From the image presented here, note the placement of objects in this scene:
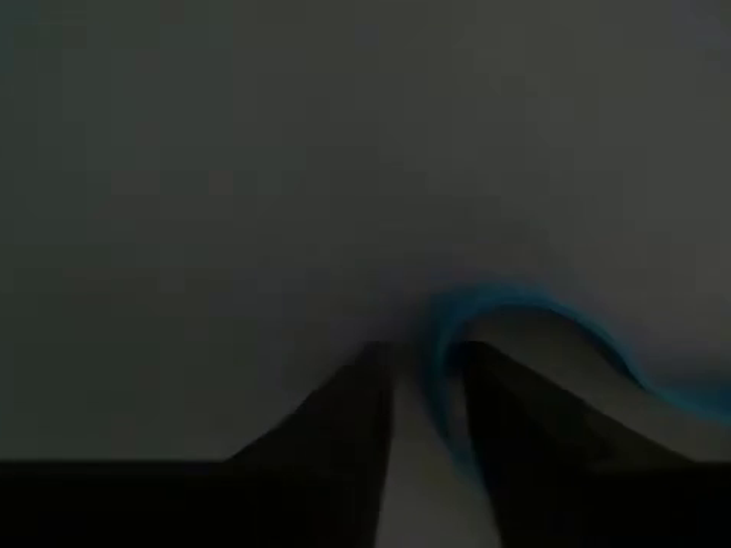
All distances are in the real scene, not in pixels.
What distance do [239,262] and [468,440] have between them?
65 mm

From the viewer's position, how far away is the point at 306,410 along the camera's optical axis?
2.83 inches

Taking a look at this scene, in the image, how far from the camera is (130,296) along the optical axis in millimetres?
100

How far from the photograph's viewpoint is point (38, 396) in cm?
10.2

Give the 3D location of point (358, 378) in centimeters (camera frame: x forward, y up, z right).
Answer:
(8.4, -1.8, -0.1)

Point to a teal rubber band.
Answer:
[506, 294]

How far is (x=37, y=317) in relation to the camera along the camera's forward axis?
0.325 ft

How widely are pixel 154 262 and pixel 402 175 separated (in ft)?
0.171

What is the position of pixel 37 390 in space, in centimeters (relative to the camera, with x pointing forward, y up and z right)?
(10.2, -2.4, -6.7)

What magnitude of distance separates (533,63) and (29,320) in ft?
0.368

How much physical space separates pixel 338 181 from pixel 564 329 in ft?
0.193

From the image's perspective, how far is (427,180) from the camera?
0.331ft

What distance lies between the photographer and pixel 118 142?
9.4cm

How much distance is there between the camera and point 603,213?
106 mm

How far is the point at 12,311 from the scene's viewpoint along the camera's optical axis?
98 mm
